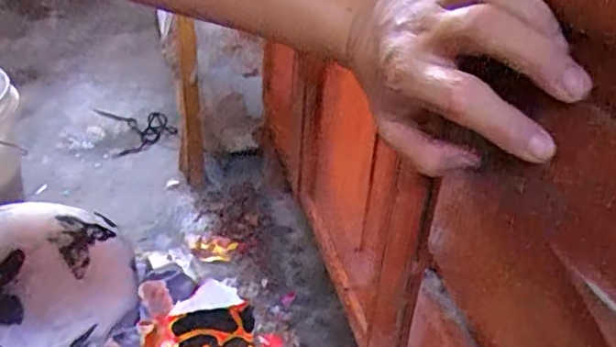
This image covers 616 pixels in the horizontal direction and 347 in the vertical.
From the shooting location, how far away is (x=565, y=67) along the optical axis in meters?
0.28

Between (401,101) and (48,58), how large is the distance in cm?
134.2

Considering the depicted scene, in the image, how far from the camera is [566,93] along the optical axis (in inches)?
11.00

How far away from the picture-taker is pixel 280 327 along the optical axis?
854 millimetres

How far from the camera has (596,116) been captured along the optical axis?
269 mm

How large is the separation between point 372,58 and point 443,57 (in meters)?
0.06

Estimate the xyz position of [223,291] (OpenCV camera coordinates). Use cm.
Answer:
(-11.3, 15.6, 83.7)

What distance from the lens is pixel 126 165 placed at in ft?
3.84

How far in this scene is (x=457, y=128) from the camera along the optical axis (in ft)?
1.05

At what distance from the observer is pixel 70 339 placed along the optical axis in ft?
1.44

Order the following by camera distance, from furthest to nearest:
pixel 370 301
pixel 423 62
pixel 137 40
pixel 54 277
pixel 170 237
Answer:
1. pixel 137 40
2. pixel 170 237
3. pixel 370 301
4. pixel 54 277
5. pixel 423 62

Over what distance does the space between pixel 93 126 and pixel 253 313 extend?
0.60m

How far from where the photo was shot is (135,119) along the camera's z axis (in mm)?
1276

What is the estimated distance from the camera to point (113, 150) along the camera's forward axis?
1208 millimetres

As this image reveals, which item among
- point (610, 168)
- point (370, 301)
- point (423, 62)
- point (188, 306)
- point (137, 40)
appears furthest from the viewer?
point (137, 40)

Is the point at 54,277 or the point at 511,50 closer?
the point at 511,50

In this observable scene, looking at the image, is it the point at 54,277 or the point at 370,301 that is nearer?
the point at 54,277

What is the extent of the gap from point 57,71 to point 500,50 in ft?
4.46

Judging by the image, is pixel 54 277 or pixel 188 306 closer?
pixel 54 277

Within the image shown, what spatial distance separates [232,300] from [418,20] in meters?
0.59

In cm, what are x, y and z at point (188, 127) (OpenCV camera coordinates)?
(-20.5, -7.9, 108.2)

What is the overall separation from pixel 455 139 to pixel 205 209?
793 millimetres

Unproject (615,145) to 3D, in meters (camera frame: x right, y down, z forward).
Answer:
(0.131, -0.012, 0.268)
